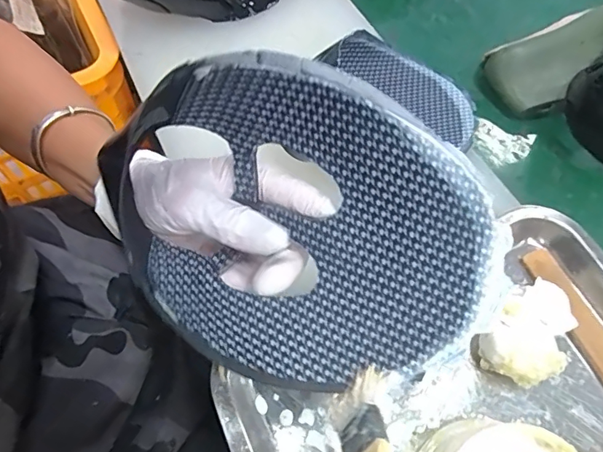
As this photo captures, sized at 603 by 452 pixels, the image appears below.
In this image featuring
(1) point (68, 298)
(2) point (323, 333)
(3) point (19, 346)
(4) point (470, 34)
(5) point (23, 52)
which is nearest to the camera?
(2) point (323, 333)

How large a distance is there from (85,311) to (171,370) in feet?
0.287

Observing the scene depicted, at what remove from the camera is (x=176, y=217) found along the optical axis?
0.244m

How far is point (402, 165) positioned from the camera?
0.212m

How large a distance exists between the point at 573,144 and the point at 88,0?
540 mm

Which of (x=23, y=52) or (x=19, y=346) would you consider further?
(x=23, y=52)

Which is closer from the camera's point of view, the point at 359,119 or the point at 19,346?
the point at 359,119

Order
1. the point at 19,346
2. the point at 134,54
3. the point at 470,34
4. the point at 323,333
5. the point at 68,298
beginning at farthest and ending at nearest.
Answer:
the point at 470,34 → the point at 134,54 → the point at 68,298 → the point at 19,346 → the point at 323,333

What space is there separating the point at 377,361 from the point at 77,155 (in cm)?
21.9

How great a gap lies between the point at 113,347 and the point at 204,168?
18.7 centimetres

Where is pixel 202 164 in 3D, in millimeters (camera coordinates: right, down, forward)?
(-55, -34, 262)

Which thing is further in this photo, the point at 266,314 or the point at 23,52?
the point at 23,52

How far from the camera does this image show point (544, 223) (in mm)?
356

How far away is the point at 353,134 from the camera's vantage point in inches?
8.46

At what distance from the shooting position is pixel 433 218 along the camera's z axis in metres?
0.215

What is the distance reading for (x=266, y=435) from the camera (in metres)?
0.288

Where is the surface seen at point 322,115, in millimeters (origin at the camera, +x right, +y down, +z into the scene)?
(10, -51, 217)

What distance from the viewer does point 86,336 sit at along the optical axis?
0.354 metres

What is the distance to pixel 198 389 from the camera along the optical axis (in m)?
0.434

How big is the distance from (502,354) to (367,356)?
11.7 cm

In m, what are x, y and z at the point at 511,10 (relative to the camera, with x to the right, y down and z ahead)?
(0.257, -0.264, 0.576)

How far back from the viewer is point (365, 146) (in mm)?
215

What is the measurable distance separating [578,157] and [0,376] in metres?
0.513
